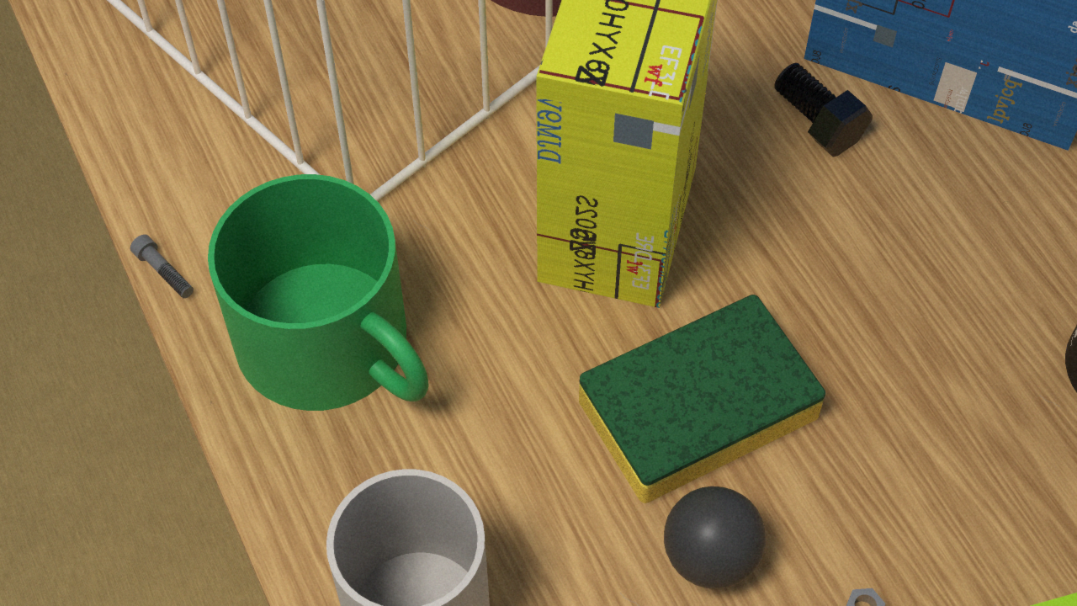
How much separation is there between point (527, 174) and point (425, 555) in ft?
0.761

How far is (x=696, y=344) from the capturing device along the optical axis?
32.00 inches

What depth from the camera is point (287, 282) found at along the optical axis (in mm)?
859

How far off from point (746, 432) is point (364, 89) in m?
0.308

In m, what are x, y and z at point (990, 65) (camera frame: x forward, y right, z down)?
(0.884, 0.244, -0.128)

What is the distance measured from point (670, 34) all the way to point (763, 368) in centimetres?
17.5

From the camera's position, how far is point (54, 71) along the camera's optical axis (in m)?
0.941

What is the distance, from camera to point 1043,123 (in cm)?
90.1

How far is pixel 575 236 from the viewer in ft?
2.688

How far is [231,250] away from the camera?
0.808 m

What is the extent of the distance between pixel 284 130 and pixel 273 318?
127 mm

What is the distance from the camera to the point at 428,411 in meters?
0.823

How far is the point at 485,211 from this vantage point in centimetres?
88.8

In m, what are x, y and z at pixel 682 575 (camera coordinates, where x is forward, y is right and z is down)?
(0.754, 0.066, 0.125)

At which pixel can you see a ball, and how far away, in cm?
(714,537), 73.7 cm

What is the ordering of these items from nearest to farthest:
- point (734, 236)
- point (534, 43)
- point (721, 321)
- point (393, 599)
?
point (393, 599), point (721, 321), point (734, 236), point (534, 43)

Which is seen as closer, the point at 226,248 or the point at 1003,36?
the point at 226,248

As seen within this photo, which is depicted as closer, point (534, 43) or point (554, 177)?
point (554, 177)
